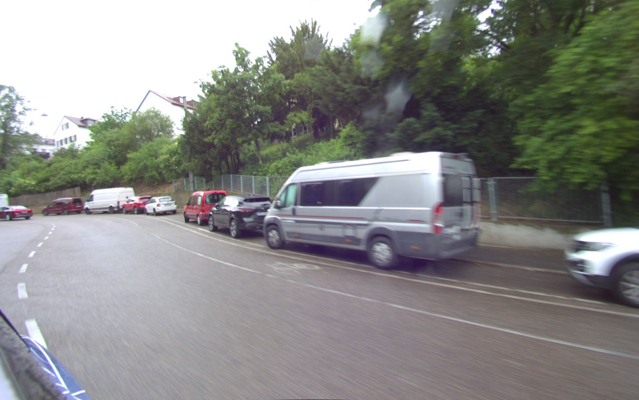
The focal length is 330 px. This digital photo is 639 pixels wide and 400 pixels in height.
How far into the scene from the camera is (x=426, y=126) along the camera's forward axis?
10.4 meters

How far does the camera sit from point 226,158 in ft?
85.7

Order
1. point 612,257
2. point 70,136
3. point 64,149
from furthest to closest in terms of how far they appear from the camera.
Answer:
point 70,136 > point 64,149 > point 612,257

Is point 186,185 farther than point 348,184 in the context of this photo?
Yes

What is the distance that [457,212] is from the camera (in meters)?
6.98

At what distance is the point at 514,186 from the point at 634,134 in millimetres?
5384

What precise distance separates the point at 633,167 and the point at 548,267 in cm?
260

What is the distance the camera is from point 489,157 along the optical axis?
10.7 metres

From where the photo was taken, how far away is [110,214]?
34.1 m

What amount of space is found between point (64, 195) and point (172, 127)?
16523 mm

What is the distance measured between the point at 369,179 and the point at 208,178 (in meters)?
22.2

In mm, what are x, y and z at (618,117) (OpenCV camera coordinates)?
(5943, -1552, 6485)

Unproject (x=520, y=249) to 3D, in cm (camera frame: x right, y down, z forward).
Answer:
(541, 130, 874)

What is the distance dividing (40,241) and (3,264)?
20.6 feet

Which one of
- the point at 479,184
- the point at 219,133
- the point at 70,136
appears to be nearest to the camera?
the point at 479,184

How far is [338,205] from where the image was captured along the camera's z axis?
326 inches

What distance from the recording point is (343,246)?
26.9ft

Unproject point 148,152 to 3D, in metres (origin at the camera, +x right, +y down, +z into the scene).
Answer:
(-20.63, -5.62, 41.35)

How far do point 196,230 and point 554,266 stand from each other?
13998 mm

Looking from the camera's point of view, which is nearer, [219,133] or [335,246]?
[335,246]

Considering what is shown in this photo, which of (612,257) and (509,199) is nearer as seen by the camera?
(612,257)

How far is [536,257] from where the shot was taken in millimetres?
8046

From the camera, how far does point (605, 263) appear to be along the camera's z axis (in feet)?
16.1
